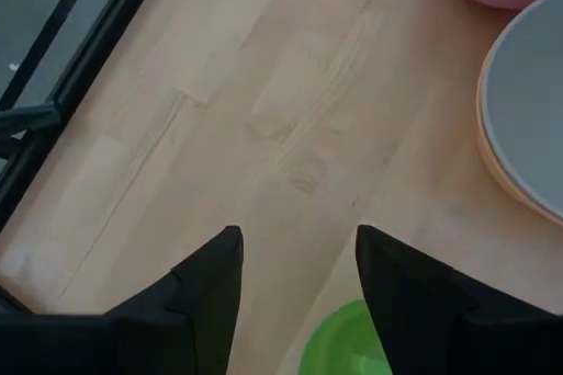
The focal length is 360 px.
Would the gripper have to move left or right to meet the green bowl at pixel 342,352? right
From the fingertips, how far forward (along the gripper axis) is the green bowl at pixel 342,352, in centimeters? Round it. 12
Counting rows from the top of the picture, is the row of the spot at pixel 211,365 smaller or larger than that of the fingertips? larger
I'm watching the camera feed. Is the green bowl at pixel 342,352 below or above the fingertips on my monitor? below
